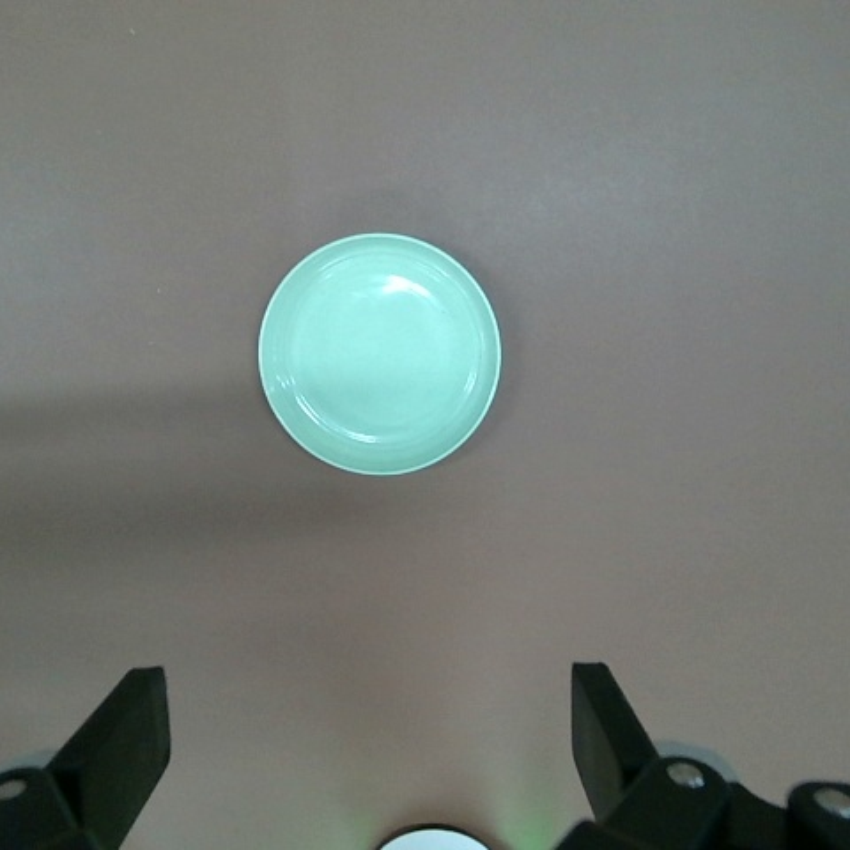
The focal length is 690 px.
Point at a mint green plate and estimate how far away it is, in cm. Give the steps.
Position in the image: (381, 344)
Endpoints: (259, 354), (500, 354)
Span in the image = 500 - 259 = 241 px
True span ≈ 19.8 cm
Distance from the camera = focal length × true span / span in the image = 690 × 19.8 / 241 = 56.7 cm
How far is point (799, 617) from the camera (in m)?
0.626
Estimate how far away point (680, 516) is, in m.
0.609
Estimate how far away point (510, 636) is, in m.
0.637
